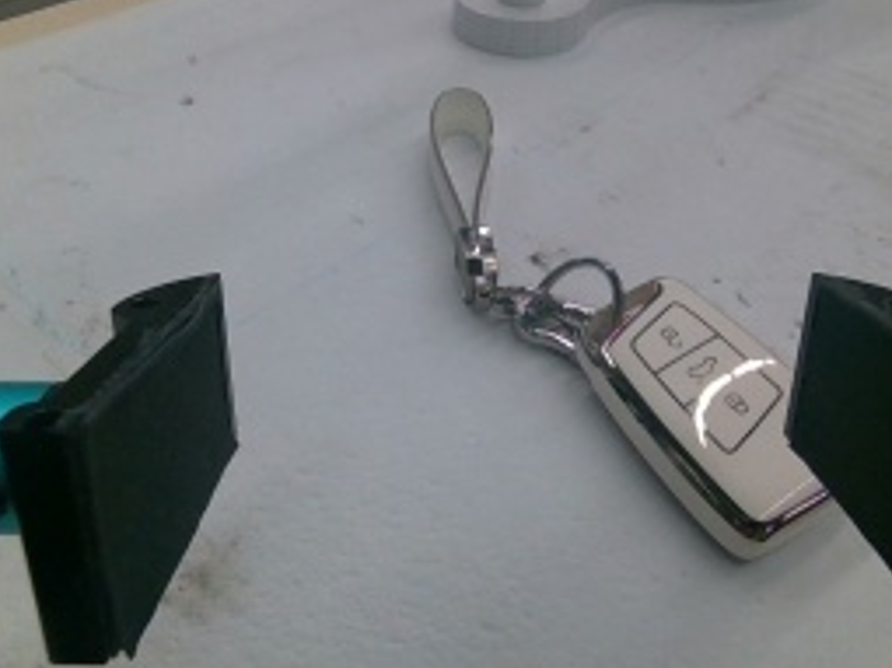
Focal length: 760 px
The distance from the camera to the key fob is 168 millimetres.
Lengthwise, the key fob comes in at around 63 millimetres.
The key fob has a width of 38 millimetres.
